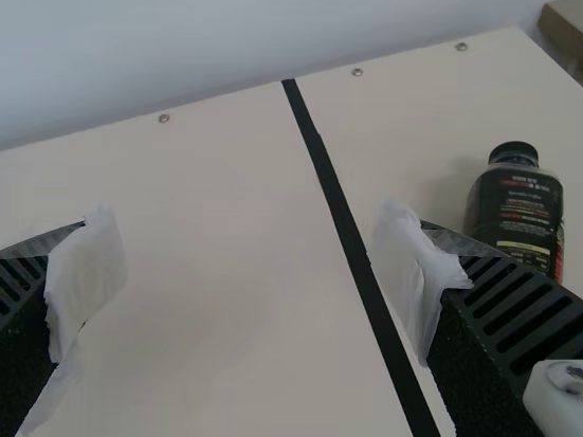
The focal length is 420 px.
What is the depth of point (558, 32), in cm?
57.8
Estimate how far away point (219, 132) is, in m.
0.501
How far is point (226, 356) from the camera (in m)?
0.347
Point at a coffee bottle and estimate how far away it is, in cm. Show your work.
Location: (516, 212)
Edges: (477, 178), (563, 223)
Span in the image = sqrt((563 - 477)^2 + (223 - 178)^2) = 97 px
Physical span: about 6.9 cm
Distance = focal length * physical span / span in the image = 420 * 6.9 / 97 = 29.9 cm
